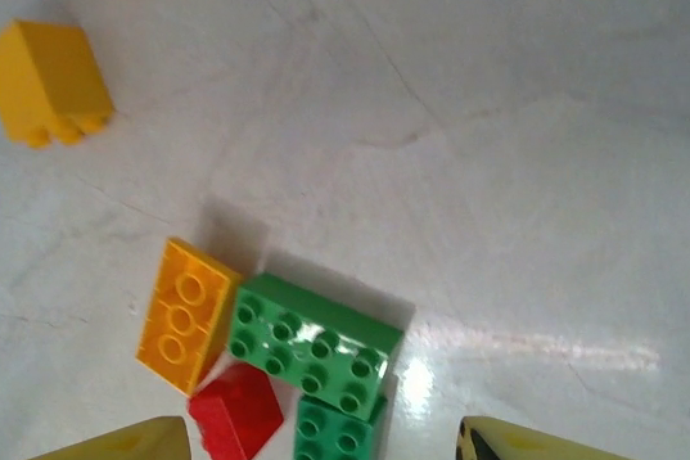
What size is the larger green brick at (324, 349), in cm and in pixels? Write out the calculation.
Physical span ~ 6.2 cm
Opposite edges: (234, 309), (384, 377)
Apparent span = sqrt((384 - 234)**2 + (377 - 309)**2) = 165 px
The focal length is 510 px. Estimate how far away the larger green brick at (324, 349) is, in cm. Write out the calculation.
Distance = focal length * physical span / apparent span = 510 * 6.2 / 165 = 19.2 cm
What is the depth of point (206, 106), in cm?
20.1
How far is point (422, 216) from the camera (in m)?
0.18
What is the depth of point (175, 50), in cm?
20.0
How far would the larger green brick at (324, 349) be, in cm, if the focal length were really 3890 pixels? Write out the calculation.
Distance = focal length * physical span / apparent span = 3890 * 6.2 / 165 = 146.2 cm
